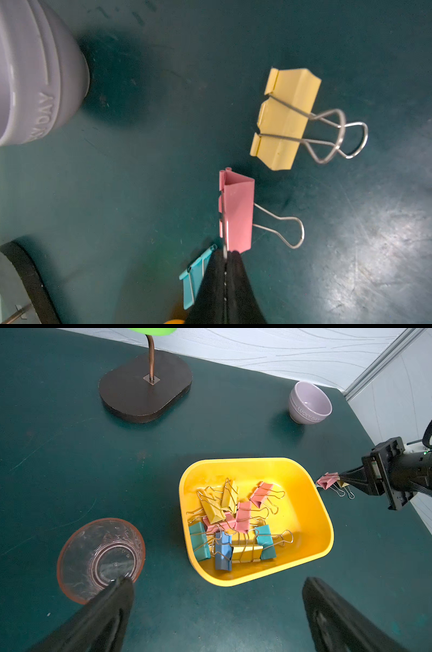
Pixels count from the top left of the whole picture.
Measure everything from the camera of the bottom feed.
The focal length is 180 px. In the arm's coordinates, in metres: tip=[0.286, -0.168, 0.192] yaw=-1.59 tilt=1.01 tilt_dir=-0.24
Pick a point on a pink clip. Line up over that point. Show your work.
Pink clip: pixel (327, 481)
Spot straight below the gripper: (175, 591)
Error right in the picture ≈ 0.314 m
Error up in the picture ≈ 0.203 m
Picture right, in the arm's axes = (cos(yaw), sin(yaw)) = (cos(-1.59), sin(-1.59)) = (-0.019, -1.000)
Picture up, in the arm's axes = (-sin(yaw), cos(yaw)) = (1.000, -0.019)
Move = error right × picture right + error up × picture up = 0.314 × (-0.019, -1.000) + 0.203 × (1.000, -0.019) = (0.197, -0.318) m
Goal = tip + move = (0.286, -0.168) + (0.197, -0.318) = (0.483, -0.486) m
Length of the move = √(0.197² + (-0.318)²) = 0.374 m
Lined up already (within 0.02 m)? 0.374 ≥ 0.02, so no
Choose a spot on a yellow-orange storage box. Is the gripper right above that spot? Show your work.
Yellow-orange storage box: pixel (306, 523)
Spot straight below the gripper: (175, 591)
Error right in the picture ≈ 0.225 m
Error up in the picture ≈ 0.100 m
Picture right, in the arm's axes = (cos(yaw), sin(yaw)) = (cos(-1.59), sin(-1.59)) = (-0.019, -1.000)
Picture up, in the arm's axes = (-sin(yaw), cos(yaw)) = (1.000, -0.019)
Move = error right × picture right + error up × picture up = 0.225 × (-0.019, -1.000) + 0.100 × (1.000, -0.019) = (0.096, -0.227) m
Goal = tip + move = (0.286, -0.168) + (0.096, -0.227) = (0.382, -0.395) m
Length of the move = √(0.096² + (-0.227)²) = 0.246 m
Lined up (within 0.02 m)? 0.246 ≥ 0.02, so no
